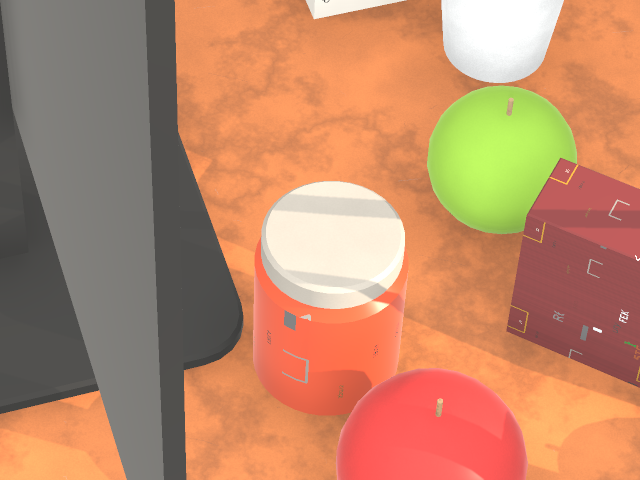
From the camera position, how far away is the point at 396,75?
1.143 m

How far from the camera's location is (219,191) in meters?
1.089

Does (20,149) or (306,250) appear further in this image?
(20,149)

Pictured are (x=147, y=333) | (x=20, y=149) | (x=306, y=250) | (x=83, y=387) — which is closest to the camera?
(x=147, y=333)

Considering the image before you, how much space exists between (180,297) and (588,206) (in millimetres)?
348

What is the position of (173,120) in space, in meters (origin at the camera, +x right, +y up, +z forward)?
(-0.041, 0.033, 0.604)

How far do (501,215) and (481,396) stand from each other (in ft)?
0.447

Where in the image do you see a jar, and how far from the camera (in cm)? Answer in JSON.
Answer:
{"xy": [328, 296], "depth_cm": 93.3}

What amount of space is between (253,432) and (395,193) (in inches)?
6.33

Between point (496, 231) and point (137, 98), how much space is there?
1.526 feet

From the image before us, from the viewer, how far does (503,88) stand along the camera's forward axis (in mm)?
1055

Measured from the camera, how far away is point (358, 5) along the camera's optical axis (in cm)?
116.8

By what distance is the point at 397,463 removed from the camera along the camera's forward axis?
2.987 ft

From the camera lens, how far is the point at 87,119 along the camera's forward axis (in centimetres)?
73.2

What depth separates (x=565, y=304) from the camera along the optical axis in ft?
3.294

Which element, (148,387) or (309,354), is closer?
(148,387)

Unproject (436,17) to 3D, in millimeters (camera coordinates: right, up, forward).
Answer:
(63, 120, 1170)

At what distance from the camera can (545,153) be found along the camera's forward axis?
103.3 cm
